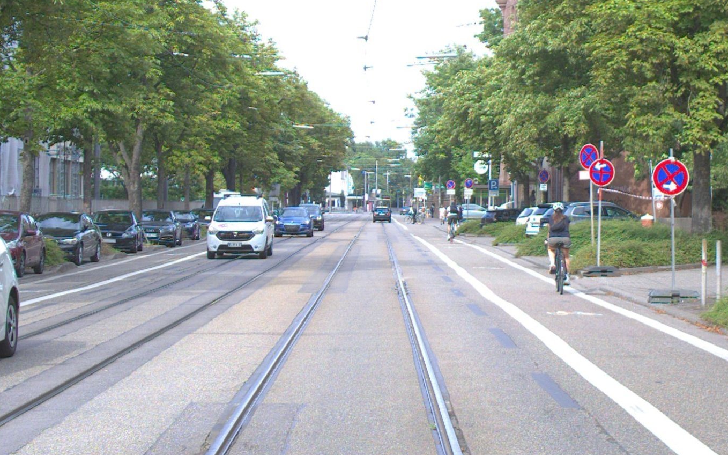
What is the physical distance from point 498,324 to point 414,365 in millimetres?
6458

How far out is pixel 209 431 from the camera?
12264 mm

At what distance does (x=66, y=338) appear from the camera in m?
20.8

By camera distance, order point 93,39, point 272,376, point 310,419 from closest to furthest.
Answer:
point 310,419, point 272,376, point 93,39

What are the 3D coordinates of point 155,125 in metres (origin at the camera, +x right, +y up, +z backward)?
(-7.68, 3.72, -67.62)

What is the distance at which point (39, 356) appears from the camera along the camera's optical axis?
715 inches

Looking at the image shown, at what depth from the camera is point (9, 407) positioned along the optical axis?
44.7ft

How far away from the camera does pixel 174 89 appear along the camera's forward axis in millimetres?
68503

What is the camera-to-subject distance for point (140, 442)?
1166cm

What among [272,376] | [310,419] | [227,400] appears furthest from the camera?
[272,376]

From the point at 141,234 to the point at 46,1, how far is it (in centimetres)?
1995

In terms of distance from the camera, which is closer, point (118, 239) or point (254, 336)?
point (254, 336)

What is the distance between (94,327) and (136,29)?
25.4 m

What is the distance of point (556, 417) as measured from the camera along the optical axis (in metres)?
13.4

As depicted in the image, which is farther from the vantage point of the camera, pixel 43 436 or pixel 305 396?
pixel 305 396

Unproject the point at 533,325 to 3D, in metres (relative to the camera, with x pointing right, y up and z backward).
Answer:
(2.19, -1.25, -23.69)

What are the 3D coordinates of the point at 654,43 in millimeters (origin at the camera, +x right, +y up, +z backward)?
(6553, 4120, -41427)

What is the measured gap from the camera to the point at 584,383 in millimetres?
16125

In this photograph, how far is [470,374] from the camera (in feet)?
54.4

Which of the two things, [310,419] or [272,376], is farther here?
[272,376]

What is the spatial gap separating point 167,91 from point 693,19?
91.5 feet

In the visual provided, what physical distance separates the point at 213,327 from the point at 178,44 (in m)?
37.1

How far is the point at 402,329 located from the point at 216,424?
10.1 metres
